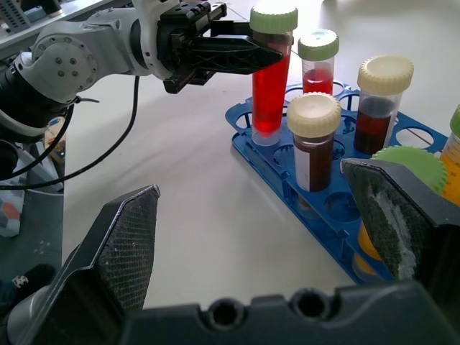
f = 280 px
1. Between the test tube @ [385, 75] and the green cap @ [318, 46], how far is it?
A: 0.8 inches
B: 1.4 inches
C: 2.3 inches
C
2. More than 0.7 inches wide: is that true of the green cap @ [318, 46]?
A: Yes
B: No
A
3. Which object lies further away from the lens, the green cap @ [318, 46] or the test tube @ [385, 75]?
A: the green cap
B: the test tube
A
